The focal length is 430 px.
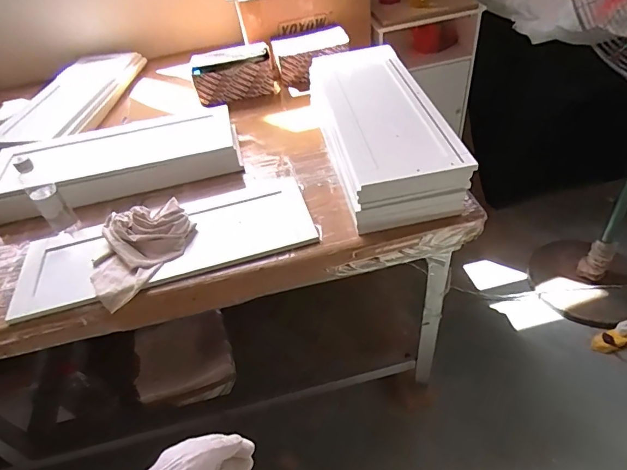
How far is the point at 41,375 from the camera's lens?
1.277m

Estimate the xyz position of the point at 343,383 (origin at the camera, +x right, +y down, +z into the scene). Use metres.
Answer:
(0.097, 0.478, 1.370)

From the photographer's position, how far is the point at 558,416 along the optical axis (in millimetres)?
1372

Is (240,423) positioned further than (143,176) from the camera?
Yes

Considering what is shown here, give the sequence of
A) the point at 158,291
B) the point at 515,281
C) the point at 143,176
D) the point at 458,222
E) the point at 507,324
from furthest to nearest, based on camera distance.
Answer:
the point at 515,281, the point at 507,324, the point at 143,176, the point at 458,222, the point at 158,291

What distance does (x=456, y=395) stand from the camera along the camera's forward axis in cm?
142.5

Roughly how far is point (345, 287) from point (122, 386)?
2.883 ft

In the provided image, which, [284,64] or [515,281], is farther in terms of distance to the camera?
[515,281]

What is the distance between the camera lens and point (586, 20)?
1267mm

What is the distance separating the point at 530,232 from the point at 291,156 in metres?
1.406

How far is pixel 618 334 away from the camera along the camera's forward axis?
1.510 metres

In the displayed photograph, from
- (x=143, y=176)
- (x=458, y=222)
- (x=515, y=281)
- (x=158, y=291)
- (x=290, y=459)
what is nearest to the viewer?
(x=158, y=291)

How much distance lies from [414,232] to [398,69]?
19.45 inches

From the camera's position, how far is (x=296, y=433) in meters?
1.341

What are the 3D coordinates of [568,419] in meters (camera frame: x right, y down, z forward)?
(0.815, 0.588, 1.361)

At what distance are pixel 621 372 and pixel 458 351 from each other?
54.2cm

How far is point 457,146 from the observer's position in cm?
82.7

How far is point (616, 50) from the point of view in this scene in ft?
4.149

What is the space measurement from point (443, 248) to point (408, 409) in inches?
26.21

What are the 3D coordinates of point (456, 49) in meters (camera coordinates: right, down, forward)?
(0.570, -0.741, 1.704)

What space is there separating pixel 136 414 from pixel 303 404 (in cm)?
62.0

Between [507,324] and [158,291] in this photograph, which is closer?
[158,291]

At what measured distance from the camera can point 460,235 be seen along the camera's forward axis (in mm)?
897
